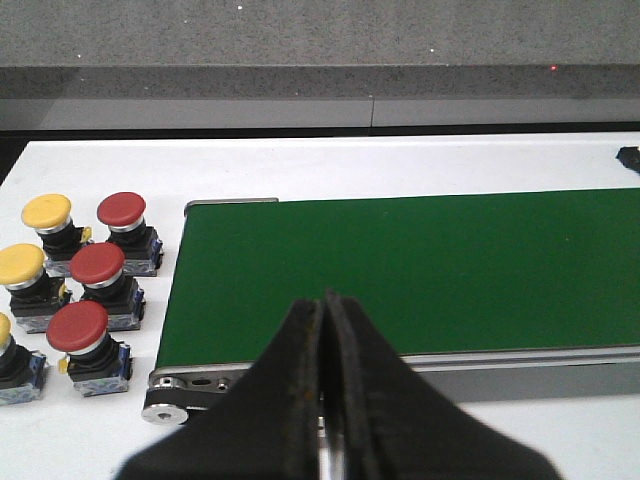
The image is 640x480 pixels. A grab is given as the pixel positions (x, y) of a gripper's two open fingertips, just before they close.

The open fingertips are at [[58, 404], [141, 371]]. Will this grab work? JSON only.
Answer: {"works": false, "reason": "slips"}

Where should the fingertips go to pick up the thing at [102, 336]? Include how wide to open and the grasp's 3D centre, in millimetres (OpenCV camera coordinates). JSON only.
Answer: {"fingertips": [[47, 371], [128, 320]], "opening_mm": 60, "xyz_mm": [-164, 90, 351]}

